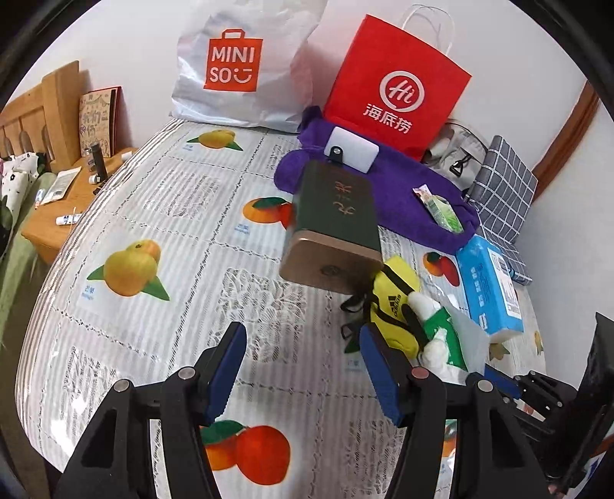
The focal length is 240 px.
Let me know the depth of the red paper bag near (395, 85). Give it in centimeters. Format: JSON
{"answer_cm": 30.2}
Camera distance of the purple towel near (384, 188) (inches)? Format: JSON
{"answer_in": 14.4}
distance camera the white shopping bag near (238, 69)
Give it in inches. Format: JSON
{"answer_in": 9.4}
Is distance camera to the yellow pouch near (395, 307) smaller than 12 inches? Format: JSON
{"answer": true}
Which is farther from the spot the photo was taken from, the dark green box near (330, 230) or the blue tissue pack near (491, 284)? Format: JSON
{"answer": "blue tissue pack"}
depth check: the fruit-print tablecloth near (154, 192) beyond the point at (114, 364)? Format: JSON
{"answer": true}
